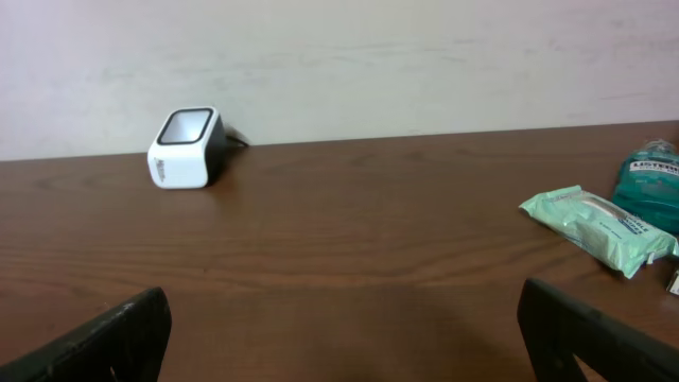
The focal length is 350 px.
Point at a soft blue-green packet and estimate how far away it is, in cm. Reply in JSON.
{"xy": [611, 233], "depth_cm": 30.7}
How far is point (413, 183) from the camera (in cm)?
47.6
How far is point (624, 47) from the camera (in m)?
0.528
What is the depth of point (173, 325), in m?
0.302
